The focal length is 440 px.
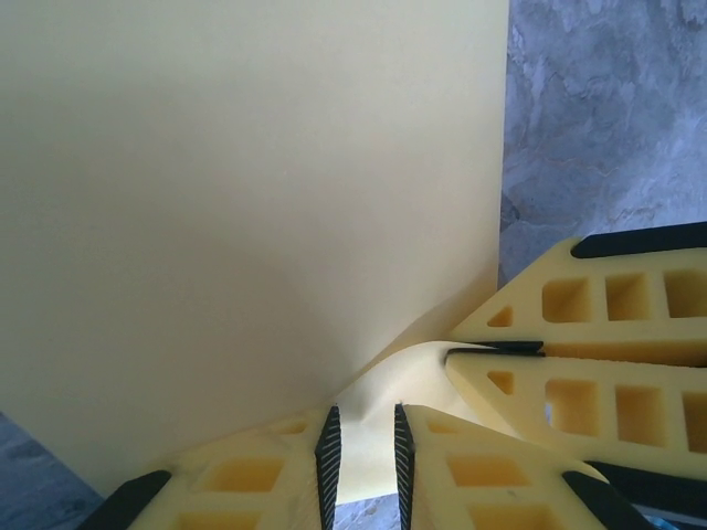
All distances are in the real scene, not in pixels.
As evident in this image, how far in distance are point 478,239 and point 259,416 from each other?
67mm

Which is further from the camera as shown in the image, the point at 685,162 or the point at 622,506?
the point at 685,162

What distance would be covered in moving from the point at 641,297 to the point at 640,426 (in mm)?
26

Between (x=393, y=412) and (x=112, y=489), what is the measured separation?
6.2 cm

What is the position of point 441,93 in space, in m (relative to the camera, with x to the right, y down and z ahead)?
(0.016, -0.034, 0.085)

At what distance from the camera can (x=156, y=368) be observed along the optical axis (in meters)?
0.063

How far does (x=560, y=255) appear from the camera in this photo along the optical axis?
10.2cm

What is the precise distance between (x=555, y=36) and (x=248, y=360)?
4.08 inches

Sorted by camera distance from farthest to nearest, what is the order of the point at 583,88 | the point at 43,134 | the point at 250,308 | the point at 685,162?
the point at 685,162 > the point at 583,88 > the point at 250,308 > the point at 43,134

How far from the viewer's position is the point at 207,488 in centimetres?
5.9

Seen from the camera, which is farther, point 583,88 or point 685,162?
point 685,162

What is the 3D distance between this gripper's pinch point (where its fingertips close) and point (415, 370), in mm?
20

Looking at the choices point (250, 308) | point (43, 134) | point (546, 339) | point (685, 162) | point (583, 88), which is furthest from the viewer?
point (685, 162)

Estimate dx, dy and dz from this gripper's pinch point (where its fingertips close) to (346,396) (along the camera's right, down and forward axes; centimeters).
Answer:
(-0.4, -0.6, 0.2)

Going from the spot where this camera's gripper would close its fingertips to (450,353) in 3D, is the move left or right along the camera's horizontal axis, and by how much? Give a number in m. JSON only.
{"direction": "right", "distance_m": 0.021}

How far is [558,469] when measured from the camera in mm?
62

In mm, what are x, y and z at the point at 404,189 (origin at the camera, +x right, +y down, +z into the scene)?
(9, -15, 86)

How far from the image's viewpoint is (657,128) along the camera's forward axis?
0.568 ft

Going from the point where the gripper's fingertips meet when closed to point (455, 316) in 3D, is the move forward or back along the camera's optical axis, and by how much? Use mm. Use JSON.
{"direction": "forward", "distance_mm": 20}

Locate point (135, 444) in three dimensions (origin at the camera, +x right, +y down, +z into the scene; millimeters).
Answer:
(-34, 27, 65)

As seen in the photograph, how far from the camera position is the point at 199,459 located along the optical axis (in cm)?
6.5

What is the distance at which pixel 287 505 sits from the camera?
0.054m

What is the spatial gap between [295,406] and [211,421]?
0.058 ft

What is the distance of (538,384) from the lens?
9.0 centimetres

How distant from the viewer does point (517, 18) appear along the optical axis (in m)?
0.093

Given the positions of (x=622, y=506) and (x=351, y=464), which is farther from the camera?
(x=351, y=464)
